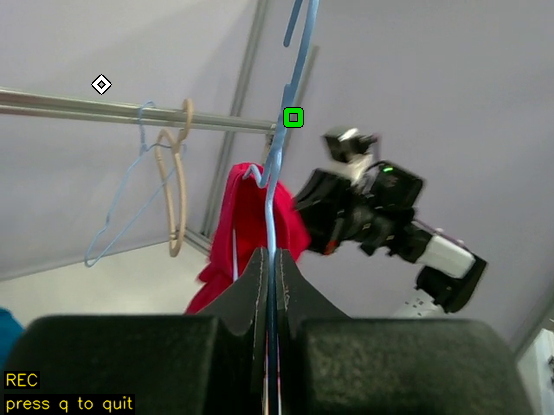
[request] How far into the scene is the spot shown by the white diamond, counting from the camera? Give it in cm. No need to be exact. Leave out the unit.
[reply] 81
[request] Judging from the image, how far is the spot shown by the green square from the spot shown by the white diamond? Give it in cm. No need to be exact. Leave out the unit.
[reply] 50
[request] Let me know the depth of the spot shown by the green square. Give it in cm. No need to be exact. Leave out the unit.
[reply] 98
